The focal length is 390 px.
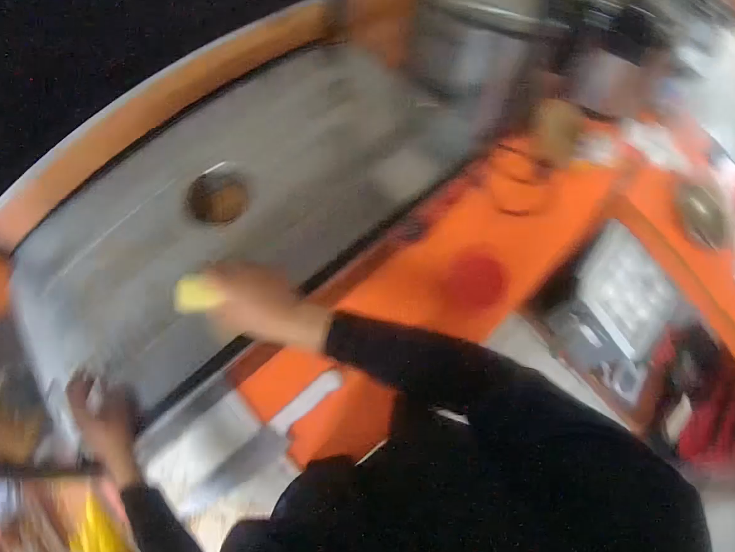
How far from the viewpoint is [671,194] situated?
79.1 cm

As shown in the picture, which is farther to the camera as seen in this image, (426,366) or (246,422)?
(246,422)

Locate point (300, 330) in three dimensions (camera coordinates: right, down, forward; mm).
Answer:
(-88, 73, 506)

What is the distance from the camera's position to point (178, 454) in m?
0.531

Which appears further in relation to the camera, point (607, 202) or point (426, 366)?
point (607, 202)

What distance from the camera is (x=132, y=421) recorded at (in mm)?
435

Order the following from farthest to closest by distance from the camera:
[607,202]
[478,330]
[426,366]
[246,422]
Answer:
[607,202] → [478,330] → [246,422] → [426,366]

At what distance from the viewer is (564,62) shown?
0.744m

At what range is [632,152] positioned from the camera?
80.0 centimetres

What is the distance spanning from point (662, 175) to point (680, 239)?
191 millimetres

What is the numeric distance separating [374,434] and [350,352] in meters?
0.259

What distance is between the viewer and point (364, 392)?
60.1 cm

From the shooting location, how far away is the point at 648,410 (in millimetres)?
1347

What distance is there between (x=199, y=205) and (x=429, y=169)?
40.3cm

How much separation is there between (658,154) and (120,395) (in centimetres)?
130.2

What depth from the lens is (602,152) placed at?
2.575 feet

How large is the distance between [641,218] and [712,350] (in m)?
0.829

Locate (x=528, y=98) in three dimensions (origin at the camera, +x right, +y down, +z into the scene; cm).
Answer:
(35.3, -38.7, 73.6)

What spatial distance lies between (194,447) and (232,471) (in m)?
0.072

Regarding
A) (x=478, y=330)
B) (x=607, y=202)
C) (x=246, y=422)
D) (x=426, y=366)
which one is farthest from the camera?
(x=607, y=202)

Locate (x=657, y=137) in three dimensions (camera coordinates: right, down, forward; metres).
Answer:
(0.825, -0.384, 0.824)

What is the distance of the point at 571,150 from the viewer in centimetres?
77.1
